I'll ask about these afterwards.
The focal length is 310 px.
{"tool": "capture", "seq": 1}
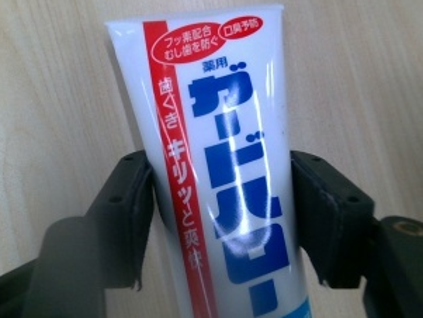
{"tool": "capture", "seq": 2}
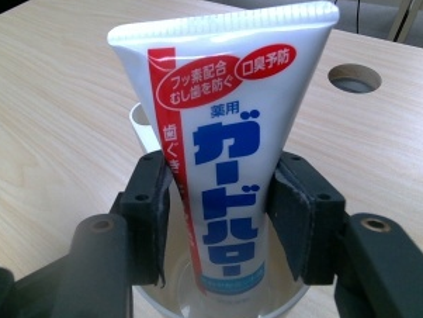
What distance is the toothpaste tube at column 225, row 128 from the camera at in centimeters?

7.9 centimetres.

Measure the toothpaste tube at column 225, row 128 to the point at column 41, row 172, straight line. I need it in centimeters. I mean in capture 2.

24.3 centimetres.

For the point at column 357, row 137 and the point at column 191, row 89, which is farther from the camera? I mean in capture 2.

The point at column 357, row 137.

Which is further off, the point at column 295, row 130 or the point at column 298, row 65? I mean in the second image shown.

The point at column 295, row 130.

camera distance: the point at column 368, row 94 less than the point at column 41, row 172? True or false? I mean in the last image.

False.

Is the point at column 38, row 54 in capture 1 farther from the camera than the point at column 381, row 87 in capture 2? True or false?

False.

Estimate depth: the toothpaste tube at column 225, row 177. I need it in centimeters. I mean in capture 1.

8.2 centimetres.

